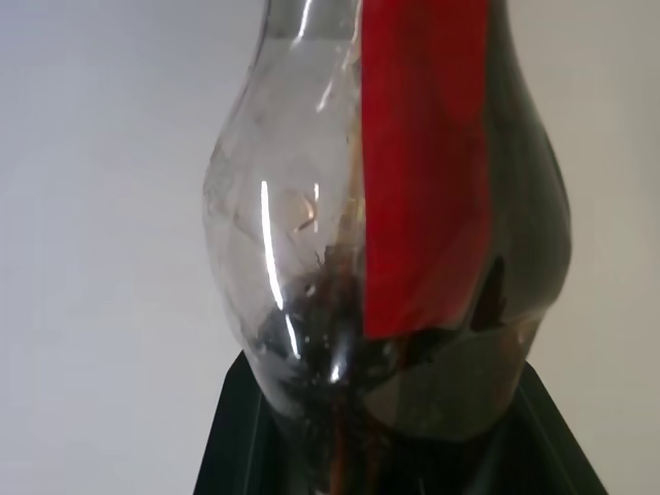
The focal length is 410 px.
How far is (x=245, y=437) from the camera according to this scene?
0.062 meters

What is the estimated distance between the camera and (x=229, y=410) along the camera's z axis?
63 millimetres

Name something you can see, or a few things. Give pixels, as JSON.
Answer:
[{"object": "red label band", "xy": [422, 164]}]

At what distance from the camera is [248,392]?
2.55 inches

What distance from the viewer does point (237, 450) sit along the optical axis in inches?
2.41

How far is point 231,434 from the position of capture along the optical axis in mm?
62
